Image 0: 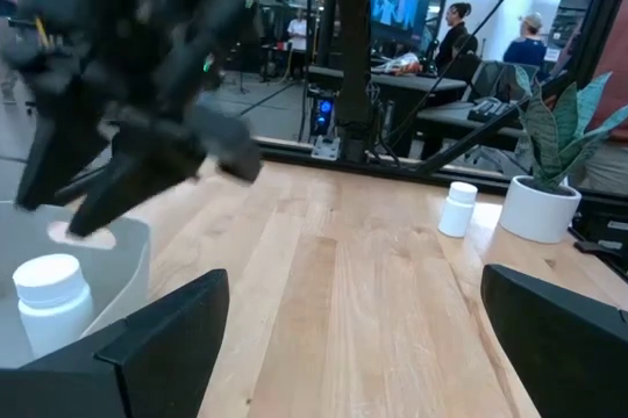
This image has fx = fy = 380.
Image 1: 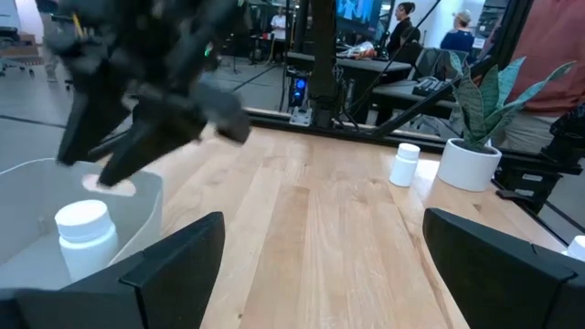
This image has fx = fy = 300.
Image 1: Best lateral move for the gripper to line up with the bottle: left.
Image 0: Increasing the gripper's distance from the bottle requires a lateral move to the right.
